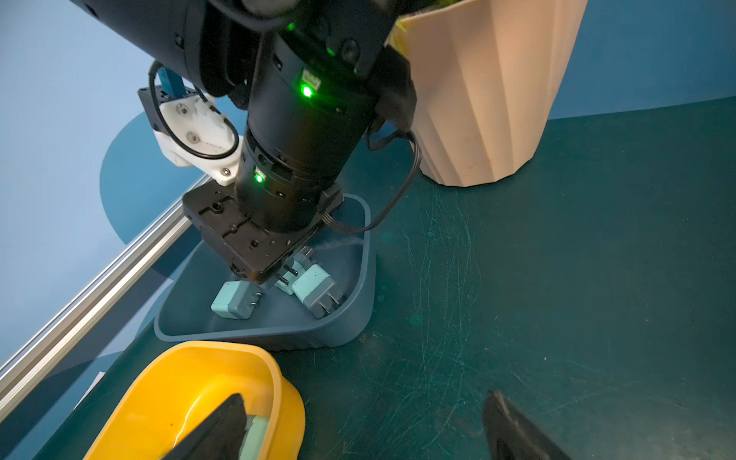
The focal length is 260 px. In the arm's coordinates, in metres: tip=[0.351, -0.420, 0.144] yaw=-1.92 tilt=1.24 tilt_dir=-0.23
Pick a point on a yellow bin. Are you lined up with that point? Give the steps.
Yellow bin: at (191, 358)
Where the gripper would land if lowered straight down: (421, 443)
Offset right in the picture ≈ -0.188 m
Offset up in the picture ≈ 0.058 m
Picture right, in the arm's axes = (cos(yaw), sin(yaw)) = (cos(-1.92), sin(-1.92)) = (-0.342, -0.940)
Picture up, in the arm's axes = (-sin(yaw), cos(yaw)) = (0.940, -0.342)
Move = offset right * picture right + offset up * picture up = -0.188 * (-0.342, -0.940) + 0.058 * (0.940, -0.342) = (0.119, 0.157) m
New position = tip + move = (0.351, -0.420) + (0.119, 0.157) = (0.470, -0.263) m
Distance to move = sqrt(0.119^2 + 0.157^2) = 0.197 m
Lined up (within 0.02 m)? 0.197 >= 0.02, so no
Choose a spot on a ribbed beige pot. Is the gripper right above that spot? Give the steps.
Ribbed beige pot: at (477, 100)
Where the gripper would land if lowered straight down: (421, 443)
Offset right in the picture ≈ 0.102 m
Offset up in the picture ≈ 0.219 m
Picture right, in the arm's axes = (cos(yaw), sin(yaw)) = (cos(-1.92), sin(-1.92)) = (-0.342, -0.940)
Picture up, in the arm's axes = (-sin(yaw), cos(yaw)) = (0.940, -0.342)
Move = offset right * picture right + offset up * picture up = 0.102 * (-0.342, -0.940) + 0.219 * (0.940, -0.342) = (0.171, -0.171) m
New position = tip + move = (0.351, -0.420) + (0.171, -0.171) = (0.522, -0.591) m
Distance to move = sqrt(0.171^2 + (-0.171)^2) = 0.242 m
Lined up (within 0.02 m)? 0.242 >= 0.02, so no
